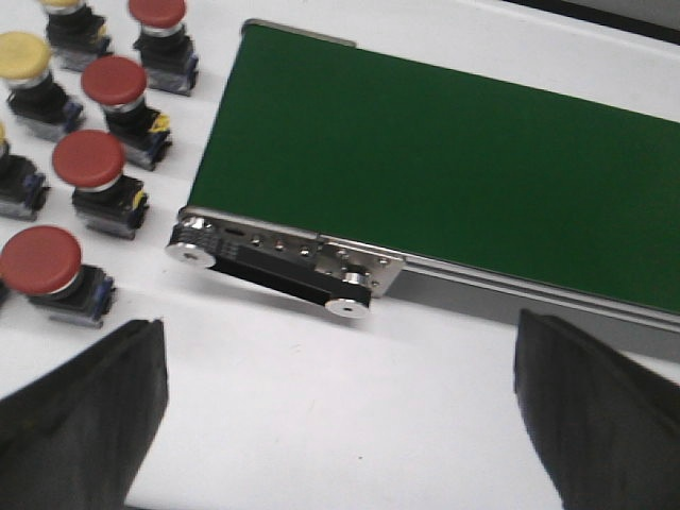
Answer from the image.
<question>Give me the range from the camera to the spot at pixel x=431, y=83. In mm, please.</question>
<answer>358 mm.</answer>
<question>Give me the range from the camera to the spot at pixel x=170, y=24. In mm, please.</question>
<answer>346 mm.</answer>
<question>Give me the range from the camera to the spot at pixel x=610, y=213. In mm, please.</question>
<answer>332 mm.</answer>
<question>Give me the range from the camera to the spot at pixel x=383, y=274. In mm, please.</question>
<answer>317 mm.</answer>
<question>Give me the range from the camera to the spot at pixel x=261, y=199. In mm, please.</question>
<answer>300 mm.</answer>
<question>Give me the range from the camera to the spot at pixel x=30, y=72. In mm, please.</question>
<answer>311 mm.</answer>
